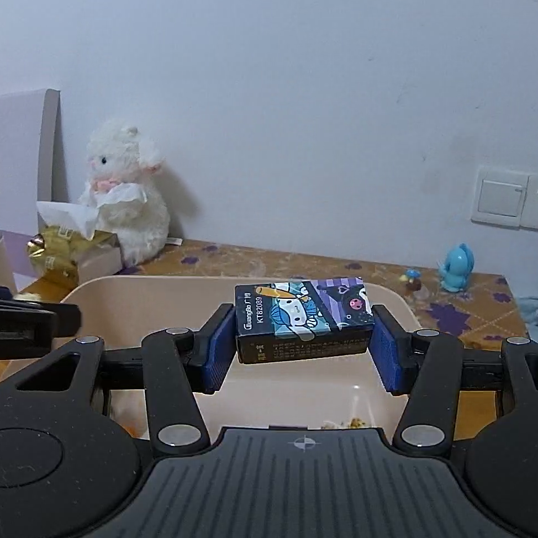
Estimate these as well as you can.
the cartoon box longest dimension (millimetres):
43
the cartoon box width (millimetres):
27
